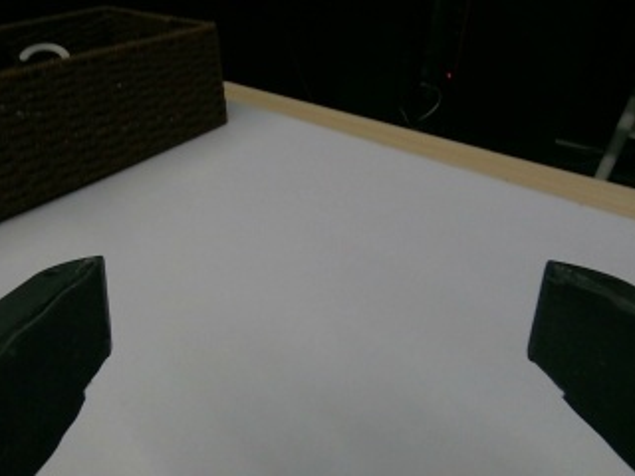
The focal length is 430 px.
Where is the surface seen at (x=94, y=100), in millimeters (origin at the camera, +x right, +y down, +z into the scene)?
(-223, -138, 410)

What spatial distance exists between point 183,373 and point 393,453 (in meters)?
0.129

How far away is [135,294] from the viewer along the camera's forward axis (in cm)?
31.5

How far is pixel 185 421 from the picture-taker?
23.5 cm

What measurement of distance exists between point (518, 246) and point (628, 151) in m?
1.812

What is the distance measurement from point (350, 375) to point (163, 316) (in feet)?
0.446

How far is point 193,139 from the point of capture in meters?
0.525

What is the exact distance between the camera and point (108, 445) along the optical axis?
0.224 metres

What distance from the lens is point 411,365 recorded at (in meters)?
0.266

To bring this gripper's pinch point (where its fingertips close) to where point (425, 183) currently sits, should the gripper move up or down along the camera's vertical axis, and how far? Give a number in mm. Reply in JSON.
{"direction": "up", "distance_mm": 59}

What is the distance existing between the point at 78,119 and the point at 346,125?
1.093 feet

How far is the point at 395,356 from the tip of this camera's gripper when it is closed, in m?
0.180

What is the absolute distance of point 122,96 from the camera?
17.02 inches

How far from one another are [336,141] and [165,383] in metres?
0.344

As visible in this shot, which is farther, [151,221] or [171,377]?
[151,221]

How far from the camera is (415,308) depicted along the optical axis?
30.4cm

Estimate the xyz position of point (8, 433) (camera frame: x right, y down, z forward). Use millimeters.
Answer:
(-45, 28, 58)

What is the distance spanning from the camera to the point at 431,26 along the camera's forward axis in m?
1.649

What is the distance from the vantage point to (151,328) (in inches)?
11.36

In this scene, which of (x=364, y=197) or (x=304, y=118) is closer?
(x=364, y=197)

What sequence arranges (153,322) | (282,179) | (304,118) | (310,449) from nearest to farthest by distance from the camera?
1. (310,449)
2. (153,322)
3. (282,179)
4. (304,118)

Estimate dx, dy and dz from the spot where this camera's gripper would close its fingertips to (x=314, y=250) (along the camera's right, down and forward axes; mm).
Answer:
(-1, 4, 242)

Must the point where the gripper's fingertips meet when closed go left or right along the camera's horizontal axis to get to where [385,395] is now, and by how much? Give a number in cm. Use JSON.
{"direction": "right", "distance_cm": 4.1}

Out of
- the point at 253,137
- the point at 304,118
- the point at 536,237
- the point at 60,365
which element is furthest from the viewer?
the point at 304,118

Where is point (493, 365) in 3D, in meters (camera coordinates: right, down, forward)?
(0.103, 0.076, 0.267)

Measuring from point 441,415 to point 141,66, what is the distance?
0.424 m

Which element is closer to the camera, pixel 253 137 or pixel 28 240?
pixel 28 240
